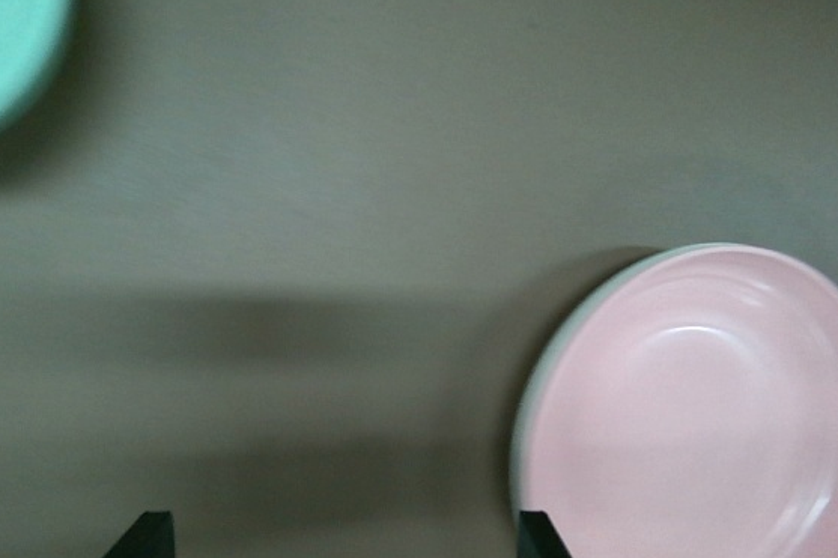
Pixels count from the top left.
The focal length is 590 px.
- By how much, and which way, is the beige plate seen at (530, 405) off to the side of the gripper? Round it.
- Right: 0.08 m
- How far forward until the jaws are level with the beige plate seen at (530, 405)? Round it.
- 0.10 m
